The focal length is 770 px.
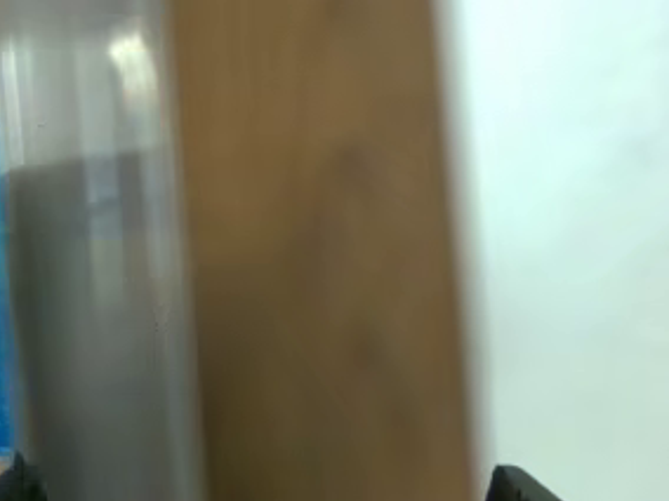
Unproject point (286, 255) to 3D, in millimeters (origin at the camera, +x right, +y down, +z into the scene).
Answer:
(-26, 2, 403)

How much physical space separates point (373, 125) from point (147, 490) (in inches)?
9.48

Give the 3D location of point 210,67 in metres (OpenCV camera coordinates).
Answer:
(-0.061, -0.090, 0.370)

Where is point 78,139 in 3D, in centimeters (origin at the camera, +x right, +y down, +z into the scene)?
(-11.0, -4.7, 31.8)

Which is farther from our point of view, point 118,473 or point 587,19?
point 587,19

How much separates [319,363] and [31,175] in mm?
187

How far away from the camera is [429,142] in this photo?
491mm

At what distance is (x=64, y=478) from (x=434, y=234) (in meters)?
0.274

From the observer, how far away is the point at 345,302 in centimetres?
43.3

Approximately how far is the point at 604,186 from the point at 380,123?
0.130 metres

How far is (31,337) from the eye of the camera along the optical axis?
0.301 m

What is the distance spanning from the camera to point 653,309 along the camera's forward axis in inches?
16.67

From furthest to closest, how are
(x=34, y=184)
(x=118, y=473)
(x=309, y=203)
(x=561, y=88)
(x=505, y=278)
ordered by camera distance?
1. (x=505, y=278)
2. (x=561, y=88)
3. (x=309, y=203)
4. (x=118, y=473)
5. (x=34, y=184)

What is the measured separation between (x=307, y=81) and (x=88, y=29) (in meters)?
0.131

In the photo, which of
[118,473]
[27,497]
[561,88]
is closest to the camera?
[27,497]

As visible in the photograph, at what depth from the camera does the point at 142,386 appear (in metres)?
0.338

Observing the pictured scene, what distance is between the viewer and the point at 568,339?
1.509ft

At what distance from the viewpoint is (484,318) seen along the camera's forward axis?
49.9 cm

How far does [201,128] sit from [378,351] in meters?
0.171

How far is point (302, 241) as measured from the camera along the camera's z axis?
41.2 cm

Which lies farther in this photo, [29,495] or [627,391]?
[627,391]

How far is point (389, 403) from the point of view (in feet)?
1.505

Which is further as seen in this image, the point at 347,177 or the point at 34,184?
the point at 347,177
